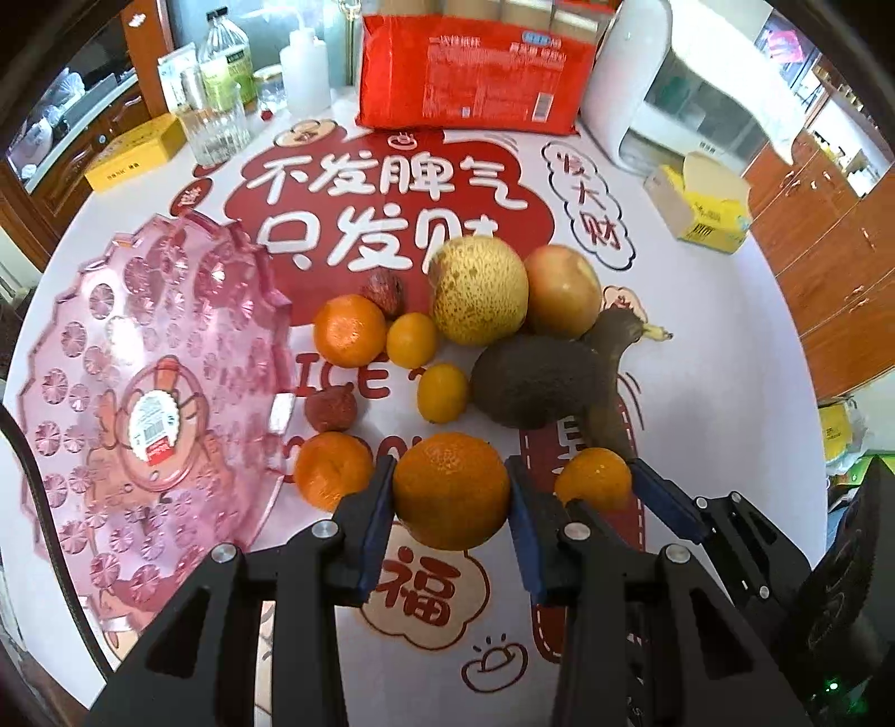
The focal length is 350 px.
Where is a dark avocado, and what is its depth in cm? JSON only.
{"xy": [530, 382], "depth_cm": 18.4}
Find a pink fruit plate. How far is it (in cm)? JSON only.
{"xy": [156, 400], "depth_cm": 19.1}
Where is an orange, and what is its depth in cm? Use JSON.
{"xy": [452, 480], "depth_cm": 9.8}
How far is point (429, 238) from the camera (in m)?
0.273
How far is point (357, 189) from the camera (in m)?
0.286
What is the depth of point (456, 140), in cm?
33.6
